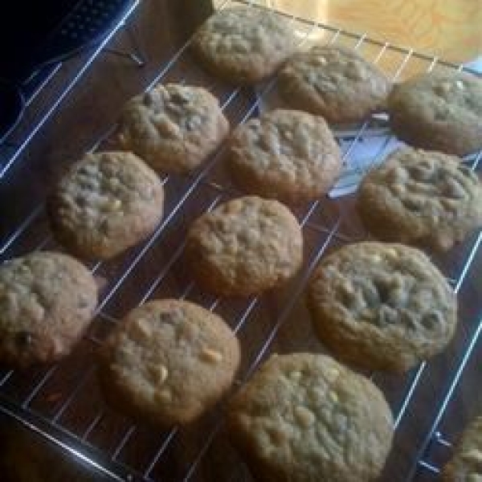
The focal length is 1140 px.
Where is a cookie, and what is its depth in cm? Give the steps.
Location: (381, 306)
Opposite edges: (309, 285), (454, 327)
Size in pixels = √((454 − 309)² + (327 − 285)²) = 151 px
Actual size ≈ 7.3 cm
Depth = focal length × actual size ÷ size in pixels = 1140 × 7.3 ÷ 151 = 55.1 cm
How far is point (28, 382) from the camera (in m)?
0.58
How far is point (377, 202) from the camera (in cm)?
59.1
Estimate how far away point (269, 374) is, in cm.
53.4
